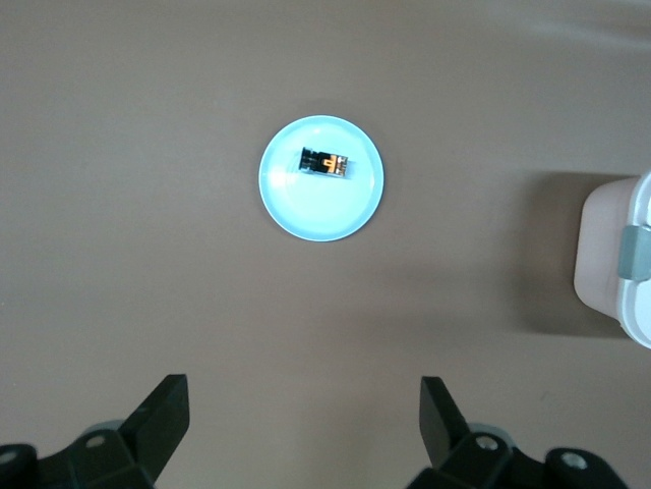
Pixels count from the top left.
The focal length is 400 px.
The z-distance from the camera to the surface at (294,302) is 62 cm.
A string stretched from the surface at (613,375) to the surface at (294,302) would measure 53 cm.
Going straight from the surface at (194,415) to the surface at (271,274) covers 26 cm.
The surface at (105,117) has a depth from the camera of 60 cm.
